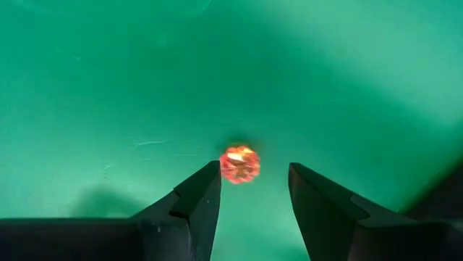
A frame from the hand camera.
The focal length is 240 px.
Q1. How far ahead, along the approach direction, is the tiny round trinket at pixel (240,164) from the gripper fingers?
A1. It's 3.2 cm.

